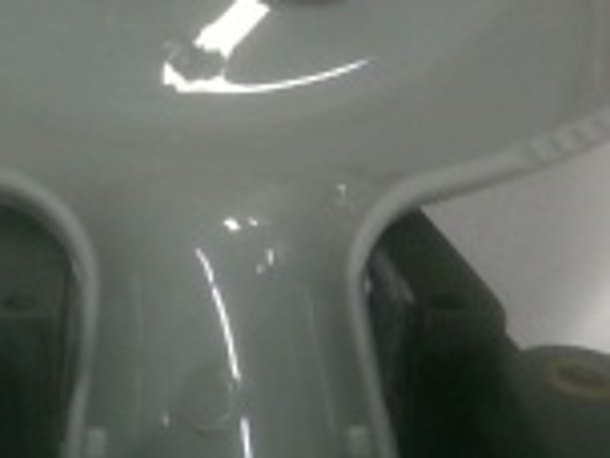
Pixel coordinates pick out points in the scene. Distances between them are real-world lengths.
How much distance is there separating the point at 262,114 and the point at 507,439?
0.159ft

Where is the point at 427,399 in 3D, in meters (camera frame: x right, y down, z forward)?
(0.010, 0.015, 0.079)

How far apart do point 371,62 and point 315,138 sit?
0.017 meters

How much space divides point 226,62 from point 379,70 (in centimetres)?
1.9

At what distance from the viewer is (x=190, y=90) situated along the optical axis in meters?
0.105

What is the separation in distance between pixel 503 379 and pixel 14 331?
1.56 inches

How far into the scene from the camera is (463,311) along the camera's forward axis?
0.079 metres

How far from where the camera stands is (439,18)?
0.386 ft

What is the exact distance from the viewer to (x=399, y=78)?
4.40 inches

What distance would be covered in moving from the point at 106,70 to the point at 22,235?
0.031 meters

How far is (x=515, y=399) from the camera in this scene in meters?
0.072

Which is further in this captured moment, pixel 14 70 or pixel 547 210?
pixel 547 210

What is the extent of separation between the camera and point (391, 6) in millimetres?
117

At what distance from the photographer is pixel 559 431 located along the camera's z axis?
68 mm

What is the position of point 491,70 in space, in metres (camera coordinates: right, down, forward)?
(0.021, -0.019, 0.110)

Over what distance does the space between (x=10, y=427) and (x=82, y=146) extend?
0.114 feet

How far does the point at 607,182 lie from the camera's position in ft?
0.573

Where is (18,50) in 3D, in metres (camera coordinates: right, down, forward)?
(-0.035, -0.022, 0.103)

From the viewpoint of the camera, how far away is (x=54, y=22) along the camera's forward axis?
0.347 feet
